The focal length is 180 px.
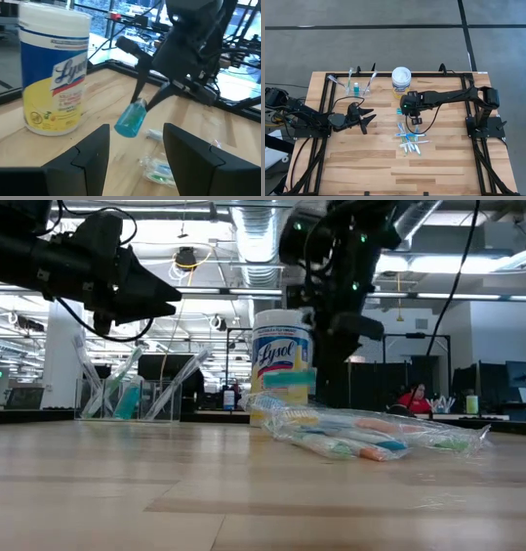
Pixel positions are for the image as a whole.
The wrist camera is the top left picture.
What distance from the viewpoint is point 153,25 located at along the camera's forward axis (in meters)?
3.817

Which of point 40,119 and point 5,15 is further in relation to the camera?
point 5,15

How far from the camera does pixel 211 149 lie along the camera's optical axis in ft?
0.237

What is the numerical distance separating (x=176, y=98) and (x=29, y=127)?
0.460 m

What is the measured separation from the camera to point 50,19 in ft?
0.756

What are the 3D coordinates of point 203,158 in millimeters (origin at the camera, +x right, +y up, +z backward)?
(27, -22, -65)

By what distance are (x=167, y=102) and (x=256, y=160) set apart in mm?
267

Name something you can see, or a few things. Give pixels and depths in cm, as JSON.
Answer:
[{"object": "tube", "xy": [130, 119], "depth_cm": 26.8}]

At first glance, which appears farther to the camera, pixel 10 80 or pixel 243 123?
pixel 10 80

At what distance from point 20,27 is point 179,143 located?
268 mm

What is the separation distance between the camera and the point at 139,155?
0.326m

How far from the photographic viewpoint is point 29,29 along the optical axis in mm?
235

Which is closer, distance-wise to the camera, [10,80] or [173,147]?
[173,147]

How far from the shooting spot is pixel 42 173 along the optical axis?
34mm

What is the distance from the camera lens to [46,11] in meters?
0.228

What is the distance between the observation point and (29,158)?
0.868 feet

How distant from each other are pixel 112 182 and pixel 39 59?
212 millimetres

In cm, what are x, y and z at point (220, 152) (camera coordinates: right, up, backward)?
(3.6, -2.1, -7.0)
